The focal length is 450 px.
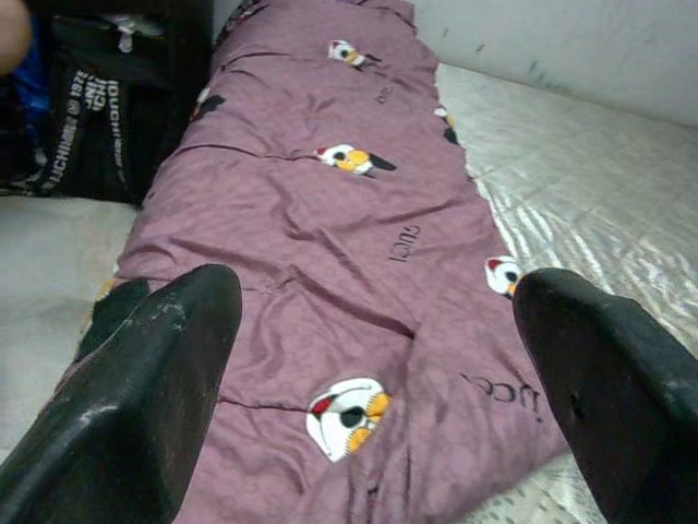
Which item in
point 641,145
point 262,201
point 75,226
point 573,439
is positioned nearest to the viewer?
point 573,439

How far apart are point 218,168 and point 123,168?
0.549m

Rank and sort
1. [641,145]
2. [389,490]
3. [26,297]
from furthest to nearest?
[641,145] > [26,297] > [389,490]

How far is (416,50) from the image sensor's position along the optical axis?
45.71 inches

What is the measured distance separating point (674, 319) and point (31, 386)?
1059 mm

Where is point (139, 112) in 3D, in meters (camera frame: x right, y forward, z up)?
(-0.493, 1.017, 0.343)

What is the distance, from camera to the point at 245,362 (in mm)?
410

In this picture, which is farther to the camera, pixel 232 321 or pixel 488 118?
pixel 488 118

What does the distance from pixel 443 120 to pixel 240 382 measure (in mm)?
711

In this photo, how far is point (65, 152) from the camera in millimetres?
1007

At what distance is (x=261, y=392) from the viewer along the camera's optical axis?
38.9cm

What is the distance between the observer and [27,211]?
104.6 centimetres

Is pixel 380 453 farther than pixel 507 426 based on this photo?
No

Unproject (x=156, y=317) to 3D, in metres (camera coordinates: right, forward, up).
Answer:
(-0.031, 0.070, -0.009)

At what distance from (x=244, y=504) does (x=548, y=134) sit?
1.102m

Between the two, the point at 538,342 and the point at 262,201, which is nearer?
the point at 538,342

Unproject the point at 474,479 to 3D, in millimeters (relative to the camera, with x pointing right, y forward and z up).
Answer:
(93, 338, -166)

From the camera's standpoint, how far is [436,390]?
0.362 metres

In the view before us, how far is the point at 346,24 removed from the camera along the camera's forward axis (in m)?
1.126

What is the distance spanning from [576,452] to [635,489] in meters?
0.016

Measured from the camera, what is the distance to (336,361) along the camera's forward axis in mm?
429

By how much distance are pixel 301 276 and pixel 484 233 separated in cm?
30.6

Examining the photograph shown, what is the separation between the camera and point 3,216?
3.342ft
